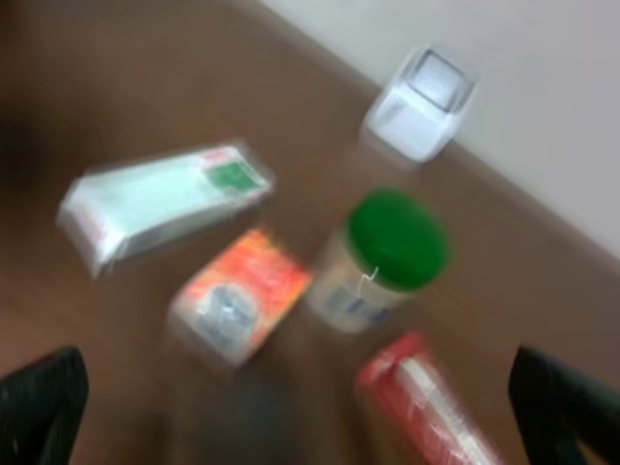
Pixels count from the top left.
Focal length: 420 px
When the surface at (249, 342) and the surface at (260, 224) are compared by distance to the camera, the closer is the surface at (249, 342).
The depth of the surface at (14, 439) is 65 mm.
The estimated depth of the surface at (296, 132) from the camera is 445 mm.
